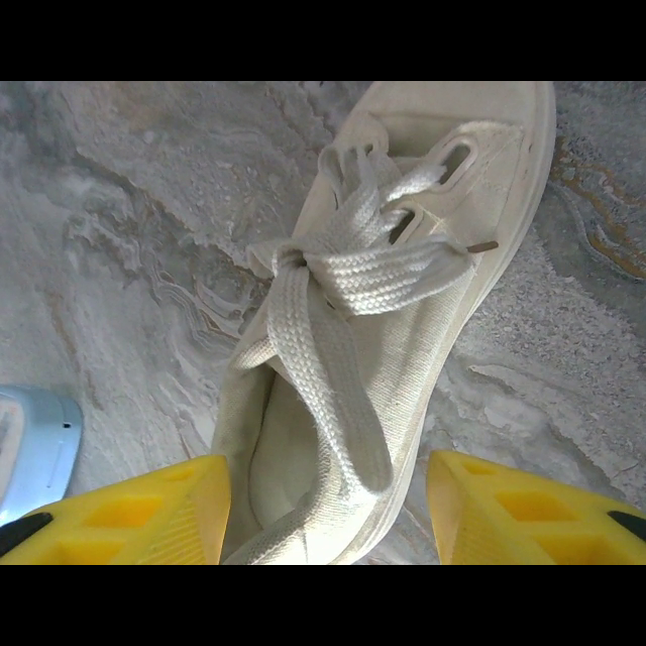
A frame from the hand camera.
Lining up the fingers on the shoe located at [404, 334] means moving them 3 centimetres right and 1 centimetre up.
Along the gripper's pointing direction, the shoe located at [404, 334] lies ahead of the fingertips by 5 centimetres.
